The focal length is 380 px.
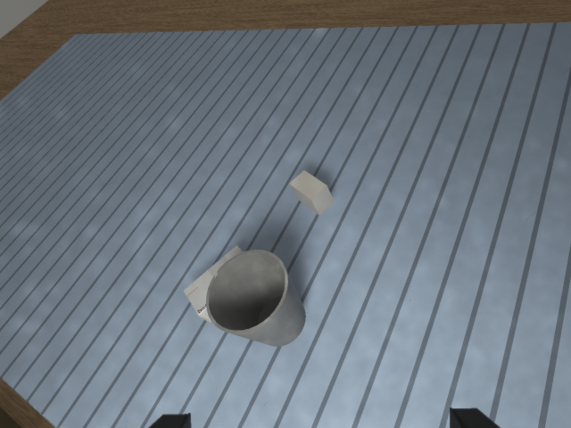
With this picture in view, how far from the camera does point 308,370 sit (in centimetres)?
40.5

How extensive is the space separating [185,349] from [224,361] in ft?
0.20

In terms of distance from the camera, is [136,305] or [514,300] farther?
[136,305]

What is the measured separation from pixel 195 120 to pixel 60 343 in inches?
17.27

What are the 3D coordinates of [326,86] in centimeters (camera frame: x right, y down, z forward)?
(7.6, -22.8, 67.2)

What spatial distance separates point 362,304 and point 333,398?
0.10 m

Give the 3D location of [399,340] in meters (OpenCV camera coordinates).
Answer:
(0.120, 0.132, 0.386)

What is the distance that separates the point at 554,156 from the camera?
433 mm

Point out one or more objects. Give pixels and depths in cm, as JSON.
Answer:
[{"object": "block", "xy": [311, 192], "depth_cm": 49.5}, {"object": "cup", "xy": [255, 299], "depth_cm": 45.2}]

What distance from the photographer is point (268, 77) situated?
0.76 m

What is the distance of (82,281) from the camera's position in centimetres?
61.6

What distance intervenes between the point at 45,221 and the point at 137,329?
361 millimetres

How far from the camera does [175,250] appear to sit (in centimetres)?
58.1

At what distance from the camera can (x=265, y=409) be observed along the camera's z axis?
400 millimetres

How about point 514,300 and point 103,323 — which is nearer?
point 514,300

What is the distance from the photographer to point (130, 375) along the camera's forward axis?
0.49m

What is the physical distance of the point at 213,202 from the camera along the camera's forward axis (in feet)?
2.00
